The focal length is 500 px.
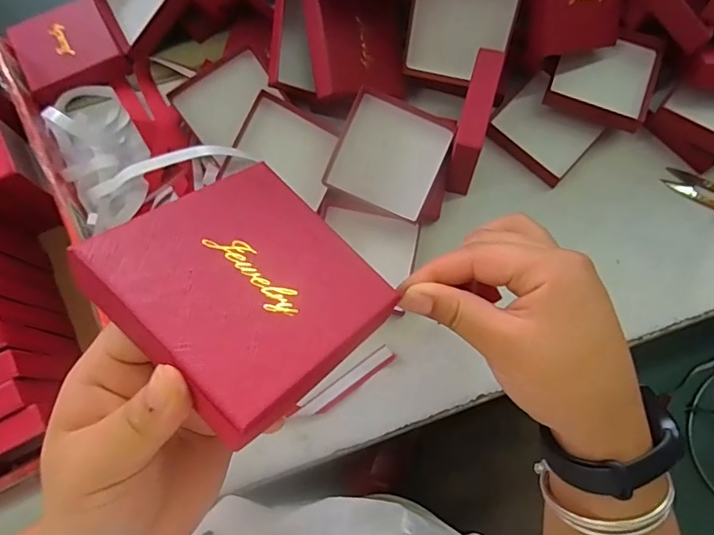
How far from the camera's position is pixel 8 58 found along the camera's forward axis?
502 millimetres

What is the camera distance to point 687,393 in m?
1.140

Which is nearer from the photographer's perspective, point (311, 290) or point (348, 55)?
point (311, 290)

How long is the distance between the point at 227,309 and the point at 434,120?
332 millimetres

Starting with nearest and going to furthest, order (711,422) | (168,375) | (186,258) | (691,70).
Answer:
(168,375) → (186,258) → (691,70) → (711,422)

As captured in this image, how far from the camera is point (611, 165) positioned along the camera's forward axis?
1.579ft

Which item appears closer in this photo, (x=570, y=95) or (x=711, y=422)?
(x=570, y=95)

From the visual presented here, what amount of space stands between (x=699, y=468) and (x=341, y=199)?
1193 millimetres

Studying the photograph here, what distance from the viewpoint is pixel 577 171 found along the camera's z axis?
1.581 ft

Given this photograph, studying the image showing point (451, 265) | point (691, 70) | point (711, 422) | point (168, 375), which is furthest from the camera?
point (711, 422)

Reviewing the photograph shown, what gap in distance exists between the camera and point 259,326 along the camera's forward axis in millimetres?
185

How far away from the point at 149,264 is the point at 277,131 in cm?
32.3

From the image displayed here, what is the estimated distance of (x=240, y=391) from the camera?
0.169 meters

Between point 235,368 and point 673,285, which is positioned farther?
point 673,285

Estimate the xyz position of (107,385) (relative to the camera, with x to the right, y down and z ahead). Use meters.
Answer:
(-0.092, 0.044, 0.191)

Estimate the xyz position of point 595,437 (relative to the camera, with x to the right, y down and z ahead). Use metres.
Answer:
(0.103, 0.074, 0.206)

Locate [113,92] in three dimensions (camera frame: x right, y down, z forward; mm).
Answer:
(-240, -172, 532)

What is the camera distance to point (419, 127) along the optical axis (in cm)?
46.1

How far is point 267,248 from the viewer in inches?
8.11

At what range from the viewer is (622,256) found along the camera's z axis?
0.469m

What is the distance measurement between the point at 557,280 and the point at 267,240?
12.0 cm

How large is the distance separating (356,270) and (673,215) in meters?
0.405

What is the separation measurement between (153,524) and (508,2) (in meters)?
0.465
